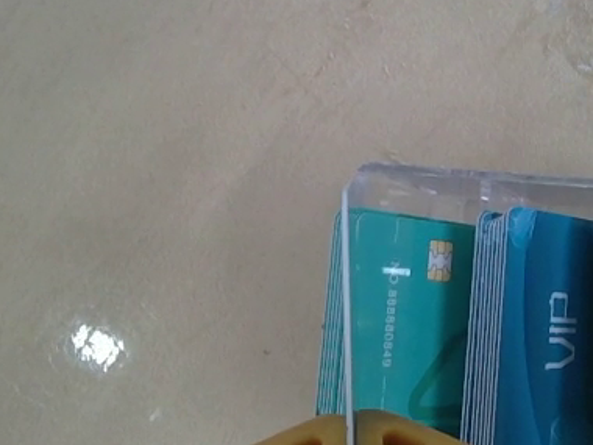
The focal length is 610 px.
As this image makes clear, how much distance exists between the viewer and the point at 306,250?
235 mm

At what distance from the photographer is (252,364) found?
239mm

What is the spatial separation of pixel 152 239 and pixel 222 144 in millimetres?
50

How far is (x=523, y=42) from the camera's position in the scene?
0.213 meters

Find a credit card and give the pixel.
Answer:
(350, 313)

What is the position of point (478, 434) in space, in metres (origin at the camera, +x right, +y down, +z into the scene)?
(0.046, 0.053, 0.149)

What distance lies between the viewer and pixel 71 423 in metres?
0.265

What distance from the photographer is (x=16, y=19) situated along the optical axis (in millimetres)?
297

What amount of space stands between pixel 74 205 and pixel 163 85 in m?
0.066

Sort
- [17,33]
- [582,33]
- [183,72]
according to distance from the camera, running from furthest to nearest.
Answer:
[17,33] > [183,72] > [582,33]

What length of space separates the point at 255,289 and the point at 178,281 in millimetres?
34

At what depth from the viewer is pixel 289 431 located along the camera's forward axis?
0.276 ft

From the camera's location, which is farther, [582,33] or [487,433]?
[582,33]

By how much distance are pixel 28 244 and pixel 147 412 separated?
95 mm

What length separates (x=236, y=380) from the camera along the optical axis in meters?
0.240

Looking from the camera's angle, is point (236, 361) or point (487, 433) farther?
point (236, 361)

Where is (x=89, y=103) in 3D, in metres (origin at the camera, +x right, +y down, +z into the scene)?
(-0.092, -0.053, 0.277)

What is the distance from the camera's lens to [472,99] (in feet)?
0.715
